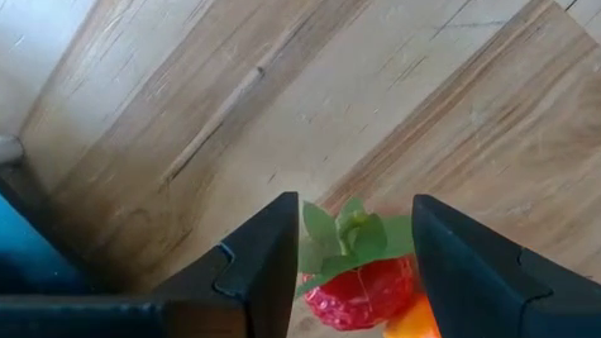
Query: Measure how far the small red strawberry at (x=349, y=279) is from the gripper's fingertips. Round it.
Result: Approximately 2 cm.
